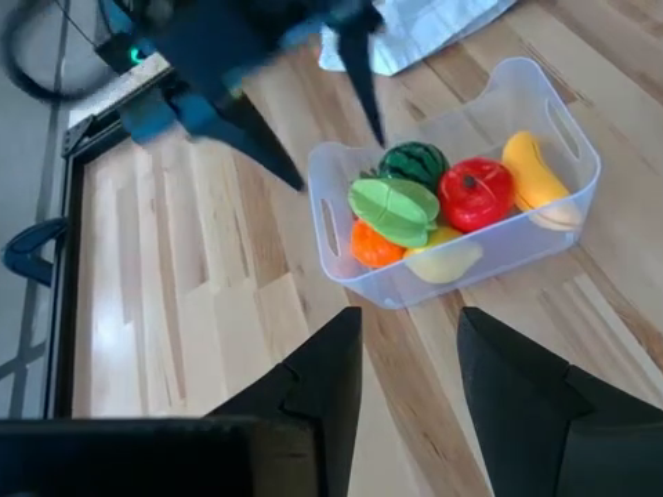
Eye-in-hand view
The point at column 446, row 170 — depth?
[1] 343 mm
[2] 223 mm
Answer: 1
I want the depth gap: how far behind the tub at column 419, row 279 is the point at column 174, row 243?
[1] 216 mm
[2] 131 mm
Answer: 1
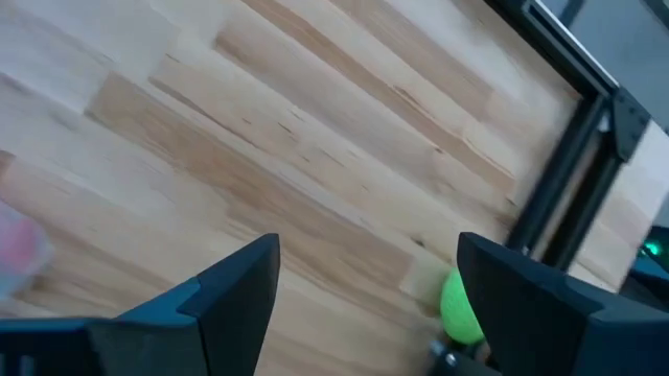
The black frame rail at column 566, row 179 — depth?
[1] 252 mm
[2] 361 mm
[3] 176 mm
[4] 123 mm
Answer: 2
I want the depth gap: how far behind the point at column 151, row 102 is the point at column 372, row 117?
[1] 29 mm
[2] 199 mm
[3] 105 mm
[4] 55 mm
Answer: 4
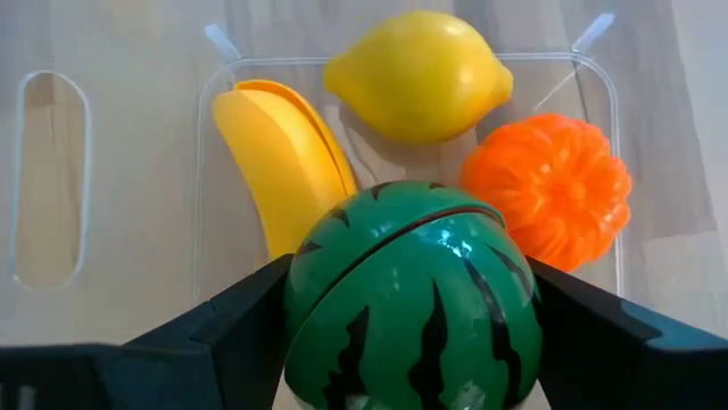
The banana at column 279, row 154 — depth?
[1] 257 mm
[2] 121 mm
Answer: 2
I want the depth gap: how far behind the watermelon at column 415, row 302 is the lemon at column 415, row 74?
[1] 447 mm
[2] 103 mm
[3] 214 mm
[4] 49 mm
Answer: 4
